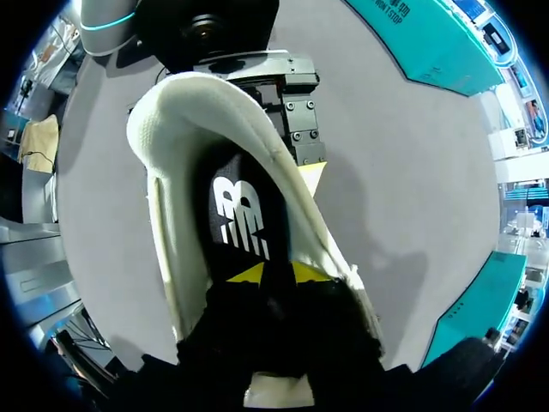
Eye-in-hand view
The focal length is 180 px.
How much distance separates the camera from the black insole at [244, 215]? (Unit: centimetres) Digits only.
11
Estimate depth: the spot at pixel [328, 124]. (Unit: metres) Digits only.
0.16
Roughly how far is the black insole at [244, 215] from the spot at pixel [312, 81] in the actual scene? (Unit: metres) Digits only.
0.09
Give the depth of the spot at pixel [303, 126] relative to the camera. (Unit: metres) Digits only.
0.11
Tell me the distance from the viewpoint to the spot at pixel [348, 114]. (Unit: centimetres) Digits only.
17
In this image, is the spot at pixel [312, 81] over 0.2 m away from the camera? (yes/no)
no
